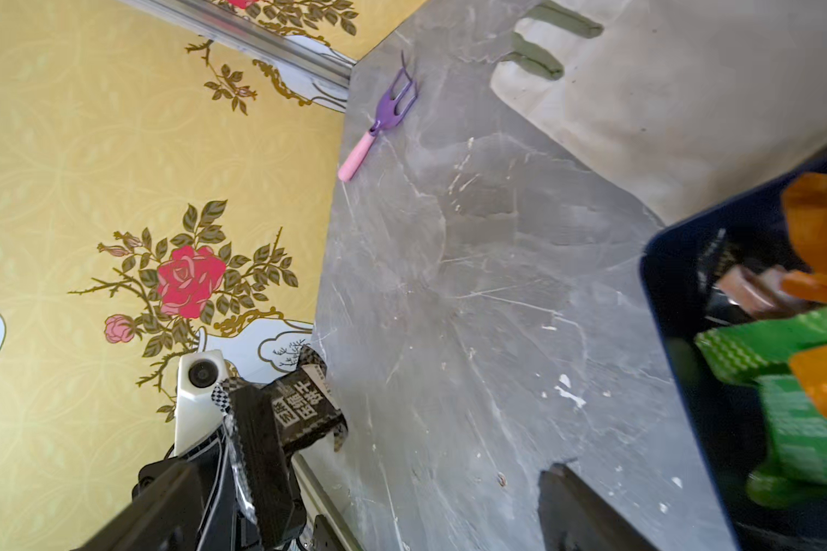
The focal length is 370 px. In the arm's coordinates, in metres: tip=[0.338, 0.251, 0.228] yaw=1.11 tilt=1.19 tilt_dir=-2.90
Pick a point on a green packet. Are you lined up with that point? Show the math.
Green packet: at (745, 351)
Where the gripper would land if lowered vertically: (703, 444)
Error right in the picture ≈ 0.035 m
Error up in the picture ≈ 0.043 m
Picture right, in the arm's axes = (cos(yaw), sin(yaw)) = (cos(1.11), sin(1.11)) = (0.445, 0.896)
Picture up, in the arm's axes = (-sin(yaw), cos(yaw)) = (-0.896, 0.445)
Move = error right × picture right + error up × picture up = 0.035 × (0.445, 0.896) + 0.043 × (-0.896, 0.445) = (-0.023, 0.050) m
New position = tip + move = (0.338, 0.251) + (-0.023, 0.050) = (0.315, 0.301) m
Length of the move = √((-0.023)² + 0.050²) = 0.055 m
Lined up (within 0.02 m)? 0.055 ≥ 0.02, so no
